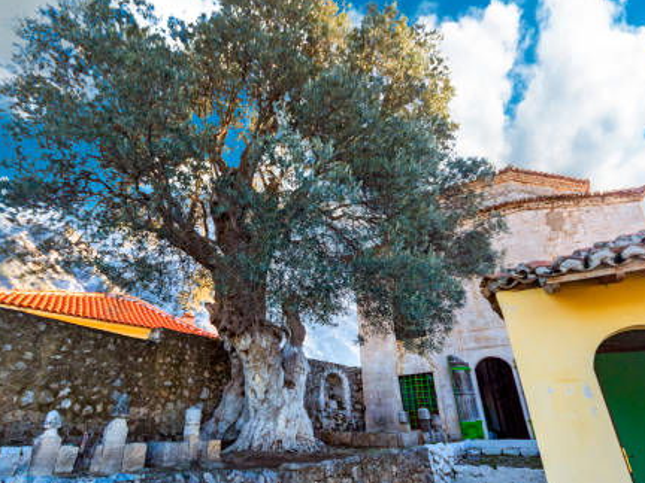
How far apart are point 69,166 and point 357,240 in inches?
258

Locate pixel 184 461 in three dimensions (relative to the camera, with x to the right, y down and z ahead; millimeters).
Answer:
(-2099, 3313, 5241)

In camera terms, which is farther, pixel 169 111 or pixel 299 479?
pixel 169 111

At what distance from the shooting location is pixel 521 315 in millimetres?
4474

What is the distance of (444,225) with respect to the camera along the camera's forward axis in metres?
9.45

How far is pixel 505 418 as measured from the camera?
61.3 feet

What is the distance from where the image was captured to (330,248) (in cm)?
910

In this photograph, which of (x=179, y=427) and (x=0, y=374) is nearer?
(x=0, y=374)

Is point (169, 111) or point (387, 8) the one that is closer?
point (169, 111)

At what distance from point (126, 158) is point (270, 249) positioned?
3.27 metres

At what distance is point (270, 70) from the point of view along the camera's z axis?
8.39m

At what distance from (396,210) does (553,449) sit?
5.40 metres

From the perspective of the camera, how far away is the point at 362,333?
11688 millimetres

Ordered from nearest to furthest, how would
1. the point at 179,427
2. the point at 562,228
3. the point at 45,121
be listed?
1. the point at 45,121
2. the point at 179,427
3. the point at 562,228

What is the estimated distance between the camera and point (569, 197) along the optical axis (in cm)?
1851

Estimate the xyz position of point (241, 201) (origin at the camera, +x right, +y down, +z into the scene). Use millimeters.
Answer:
(-1663, -797, 7038)

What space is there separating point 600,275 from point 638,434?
14.5ft

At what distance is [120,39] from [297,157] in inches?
183

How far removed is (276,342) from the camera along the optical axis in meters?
8.31

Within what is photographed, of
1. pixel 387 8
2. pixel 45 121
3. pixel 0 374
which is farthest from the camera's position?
pixel 387 8

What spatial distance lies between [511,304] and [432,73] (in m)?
8.44

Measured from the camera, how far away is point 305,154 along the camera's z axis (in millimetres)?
7047

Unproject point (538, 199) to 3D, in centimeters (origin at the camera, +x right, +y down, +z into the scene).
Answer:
(1041, -210, 1862)
